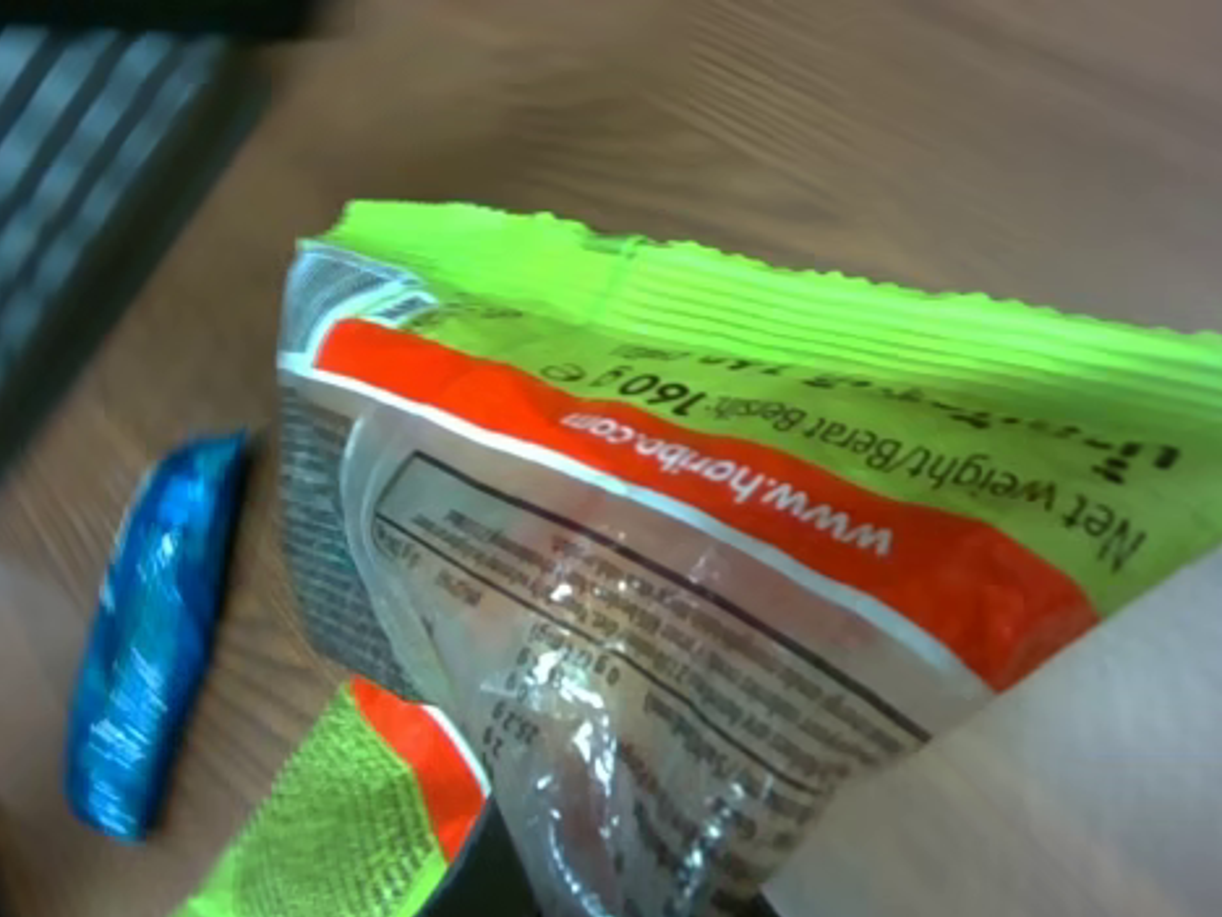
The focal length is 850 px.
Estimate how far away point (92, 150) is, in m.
0.405
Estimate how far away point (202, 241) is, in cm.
46.8
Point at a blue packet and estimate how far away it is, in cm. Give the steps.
Position in the image: (163, 589)
Endpoints: (99, 829), (206, 439)
Apparent span = √((206 − 99)² + (829 − 439)²) = 404 px
True span ≈ 17.9 cm
Distance = focal length × true span ÷ apparent span = 850 × 17.9 ÷ 404 = 37.7 cm
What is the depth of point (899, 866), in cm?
26.3
